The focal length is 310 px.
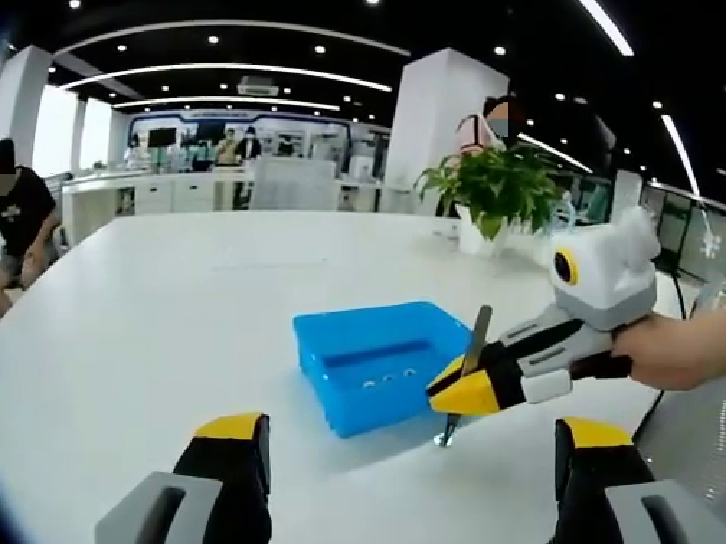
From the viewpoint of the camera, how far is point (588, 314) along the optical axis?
15.9 centimetres

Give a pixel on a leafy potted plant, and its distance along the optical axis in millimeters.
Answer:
[499,186], 649 millimeters

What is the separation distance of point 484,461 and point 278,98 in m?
5.39

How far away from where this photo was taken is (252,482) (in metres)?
0.07

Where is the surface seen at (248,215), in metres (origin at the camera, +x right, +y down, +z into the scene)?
(-0.399, -0.191, 0.984)

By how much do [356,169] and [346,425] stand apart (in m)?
3.59

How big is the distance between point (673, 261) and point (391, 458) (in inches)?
233.95

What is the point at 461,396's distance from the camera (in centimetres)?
18.4

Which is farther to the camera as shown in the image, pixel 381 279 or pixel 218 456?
pixel 381 279

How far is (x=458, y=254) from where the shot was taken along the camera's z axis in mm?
789

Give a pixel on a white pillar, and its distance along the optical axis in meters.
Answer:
[435,130], 2.846 meters

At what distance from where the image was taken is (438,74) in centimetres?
271.9

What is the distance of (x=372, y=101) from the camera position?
454.6 cm

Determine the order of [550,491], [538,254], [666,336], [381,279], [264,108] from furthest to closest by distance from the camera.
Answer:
[264,108] → [538,254] → [381,279] → [550,491] → [666,336]

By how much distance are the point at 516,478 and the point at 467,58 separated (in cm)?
367.7

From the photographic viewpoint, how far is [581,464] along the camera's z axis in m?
0.06

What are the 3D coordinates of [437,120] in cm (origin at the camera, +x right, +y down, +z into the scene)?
(71.8, -158.6, 281.2)

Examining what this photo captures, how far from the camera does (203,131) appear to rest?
426.4 cm

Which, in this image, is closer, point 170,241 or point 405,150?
point 170,241
